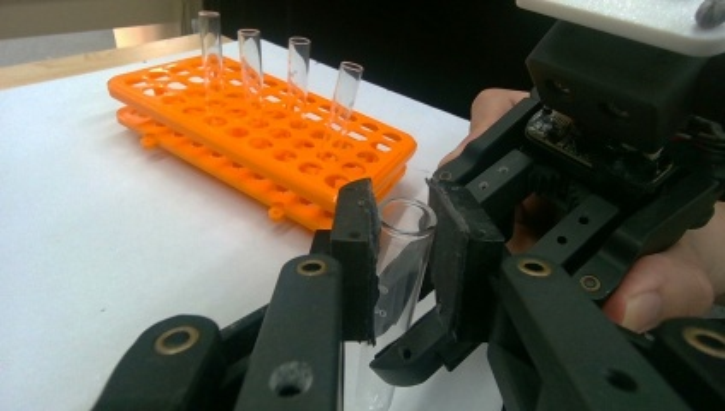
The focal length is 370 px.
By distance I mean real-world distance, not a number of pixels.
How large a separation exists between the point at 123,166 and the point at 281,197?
13.9 centimetres

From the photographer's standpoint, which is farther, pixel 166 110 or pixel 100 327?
pixel 166 110

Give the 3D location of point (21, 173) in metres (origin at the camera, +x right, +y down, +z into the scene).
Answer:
(-0.253, -0.024, 0.273)

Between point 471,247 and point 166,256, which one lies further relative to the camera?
point 166,256

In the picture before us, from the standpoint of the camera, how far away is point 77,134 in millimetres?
322

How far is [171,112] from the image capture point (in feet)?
0.937

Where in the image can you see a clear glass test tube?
[402,249]

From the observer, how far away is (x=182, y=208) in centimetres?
27.8

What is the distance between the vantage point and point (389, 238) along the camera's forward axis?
0.085 meters

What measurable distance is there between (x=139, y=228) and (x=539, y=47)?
260mm

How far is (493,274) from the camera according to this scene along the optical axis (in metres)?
0.077

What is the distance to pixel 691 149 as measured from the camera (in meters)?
0.115

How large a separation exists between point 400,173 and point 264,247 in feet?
0.435

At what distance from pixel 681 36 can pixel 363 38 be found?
1201 mm

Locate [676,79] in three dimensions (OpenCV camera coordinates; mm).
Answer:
(75, -30, 88)

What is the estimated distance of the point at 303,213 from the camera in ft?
0.872

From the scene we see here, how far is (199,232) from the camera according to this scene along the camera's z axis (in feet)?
0.860

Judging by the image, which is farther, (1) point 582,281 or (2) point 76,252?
(2) point 76,252
